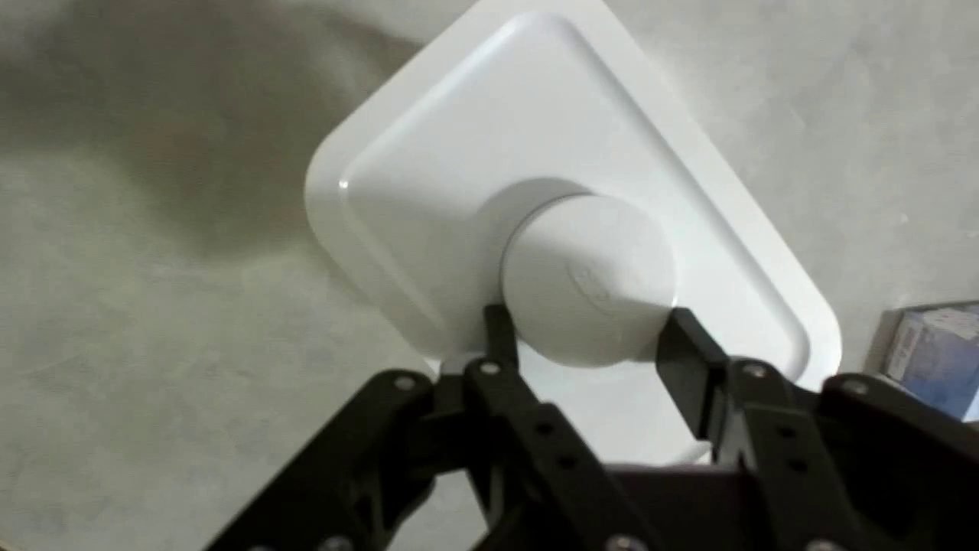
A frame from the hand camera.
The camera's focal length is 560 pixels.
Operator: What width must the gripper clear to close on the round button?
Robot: 5.1 cm
